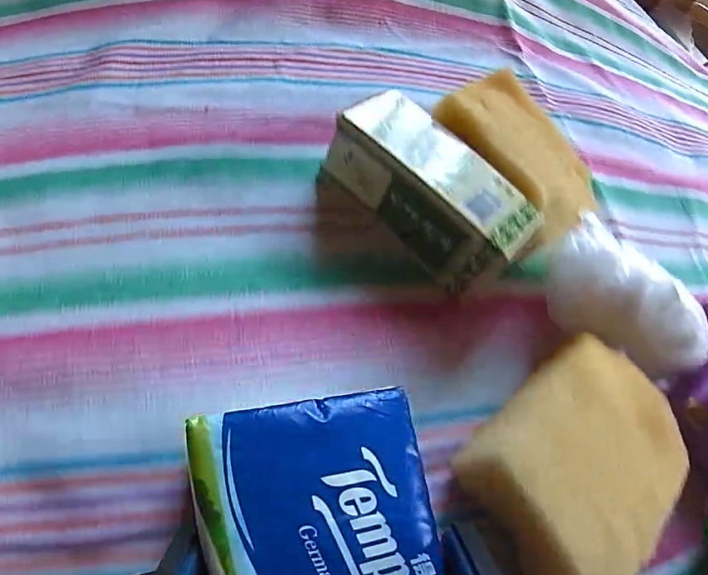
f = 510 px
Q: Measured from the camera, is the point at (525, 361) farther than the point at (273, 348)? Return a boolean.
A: True
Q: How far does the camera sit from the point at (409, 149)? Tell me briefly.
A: 6.4 inches from the camera.
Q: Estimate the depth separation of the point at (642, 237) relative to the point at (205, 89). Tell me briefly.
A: 1.4 inches more distance.
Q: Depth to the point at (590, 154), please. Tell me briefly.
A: Maybe 9.8 inches.
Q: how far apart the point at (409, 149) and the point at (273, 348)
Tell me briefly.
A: ~3.0 inches
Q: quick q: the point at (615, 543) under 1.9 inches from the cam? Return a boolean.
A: False
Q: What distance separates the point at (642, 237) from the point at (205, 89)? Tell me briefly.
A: That's roughly 8.4 inches.
